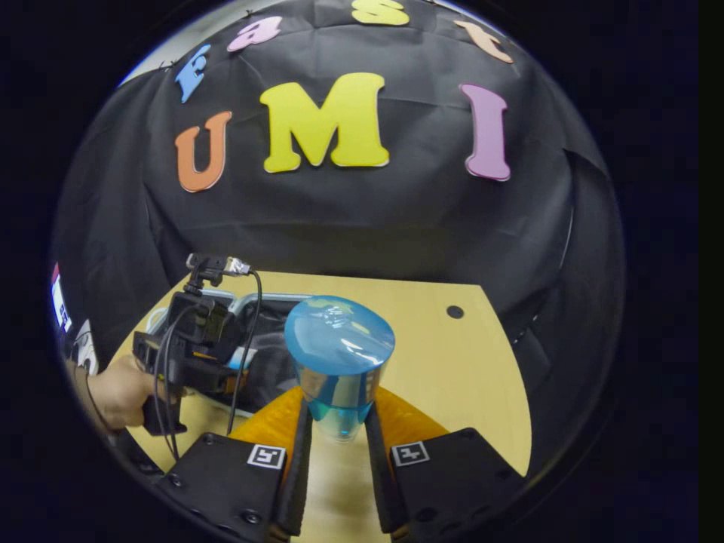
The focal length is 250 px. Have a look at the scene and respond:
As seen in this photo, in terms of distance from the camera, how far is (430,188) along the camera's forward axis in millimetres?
658

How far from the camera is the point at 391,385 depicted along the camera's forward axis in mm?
426

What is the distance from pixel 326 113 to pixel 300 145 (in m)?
0.14

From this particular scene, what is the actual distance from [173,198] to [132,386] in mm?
952

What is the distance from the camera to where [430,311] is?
640 mm

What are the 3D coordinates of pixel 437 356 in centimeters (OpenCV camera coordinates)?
(16.9, 20.3, 49.4)

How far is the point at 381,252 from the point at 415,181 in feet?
0.90

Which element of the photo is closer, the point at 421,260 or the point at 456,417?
the point at 456,417

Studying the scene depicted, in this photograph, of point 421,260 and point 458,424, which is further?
point 421,260

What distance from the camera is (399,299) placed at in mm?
690

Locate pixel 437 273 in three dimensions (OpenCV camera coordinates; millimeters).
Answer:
(254, 2, 811)

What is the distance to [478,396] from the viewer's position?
1.278ft

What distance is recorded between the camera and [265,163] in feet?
2.20

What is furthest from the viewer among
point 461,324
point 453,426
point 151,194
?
point 151,194

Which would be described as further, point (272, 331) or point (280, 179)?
point (280, 179)

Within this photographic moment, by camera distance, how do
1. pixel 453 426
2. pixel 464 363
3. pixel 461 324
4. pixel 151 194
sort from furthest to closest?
pixel 151 194 > pixel 461 324 > pixel 464 363 > pixel 453 426

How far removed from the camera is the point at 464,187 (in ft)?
2.11

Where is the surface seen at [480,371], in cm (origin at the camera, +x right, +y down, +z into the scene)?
(26.3, 23.1, 44.8)

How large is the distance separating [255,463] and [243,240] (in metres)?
0.88

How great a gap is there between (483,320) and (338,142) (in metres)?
0.68

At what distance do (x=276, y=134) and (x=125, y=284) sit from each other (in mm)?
887

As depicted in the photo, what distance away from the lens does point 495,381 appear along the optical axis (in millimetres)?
419

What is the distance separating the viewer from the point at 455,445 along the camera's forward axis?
0.07 meters
